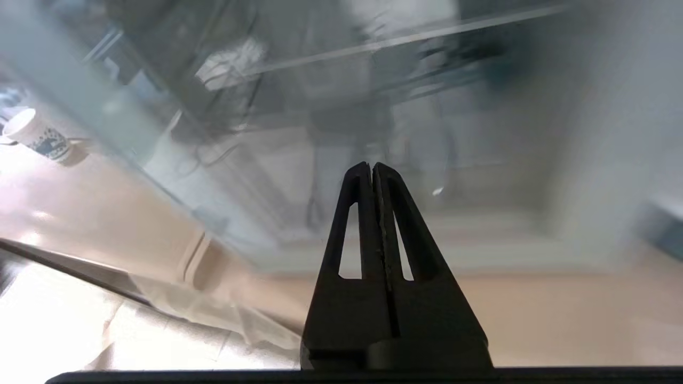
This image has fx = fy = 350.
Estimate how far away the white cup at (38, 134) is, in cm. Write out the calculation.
Actual span ≈ 6.8 cm
Endpoints: (31, 149), (45, 122)
Apparent span = √((45 − 31)² + (149 − 122)²) = 30 px
Distance = focal length × actual span / apparent span = 350 × 6.8 / 30 = 79.3 cm
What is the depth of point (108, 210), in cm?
63.1
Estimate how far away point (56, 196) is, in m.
0.710
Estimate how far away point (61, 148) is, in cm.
78.6
